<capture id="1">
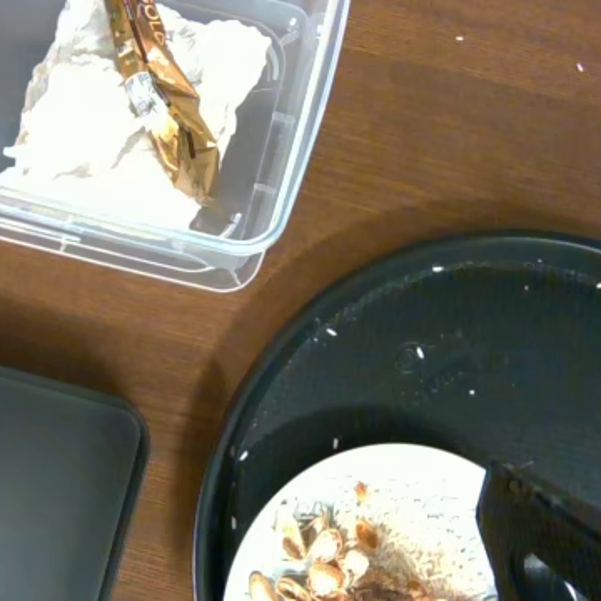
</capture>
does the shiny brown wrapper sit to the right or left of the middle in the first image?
left
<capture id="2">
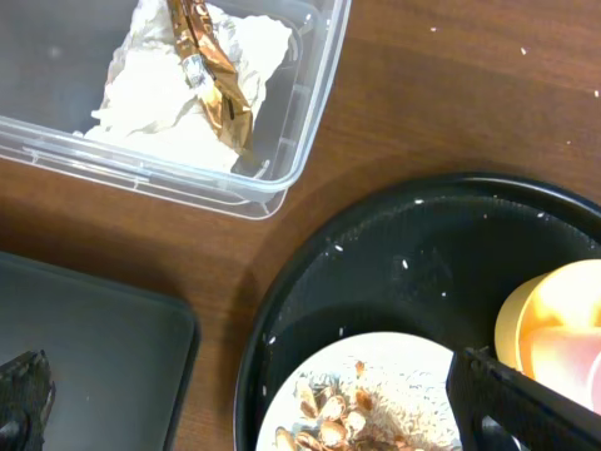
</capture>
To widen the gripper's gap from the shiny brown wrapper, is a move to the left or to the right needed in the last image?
right
